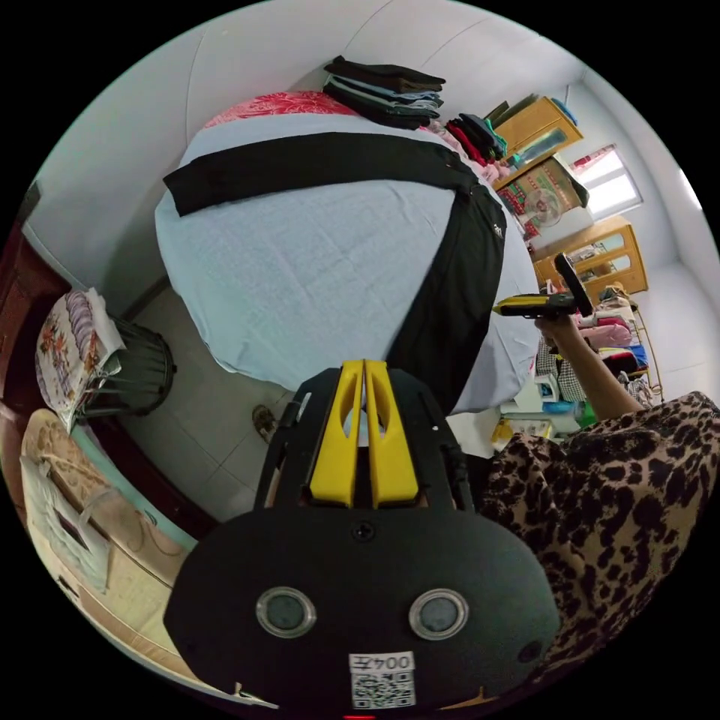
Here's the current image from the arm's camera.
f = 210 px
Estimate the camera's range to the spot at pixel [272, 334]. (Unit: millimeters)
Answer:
236 mm.
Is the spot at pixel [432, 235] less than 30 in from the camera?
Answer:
Yes.
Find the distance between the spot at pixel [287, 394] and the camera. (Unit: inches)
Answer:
36.8 in.
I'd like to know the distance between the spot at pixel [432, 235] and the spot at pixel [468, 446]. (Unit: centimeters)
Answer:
155.6 cm.
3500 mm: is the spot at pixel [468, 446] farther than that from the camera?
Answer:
No.
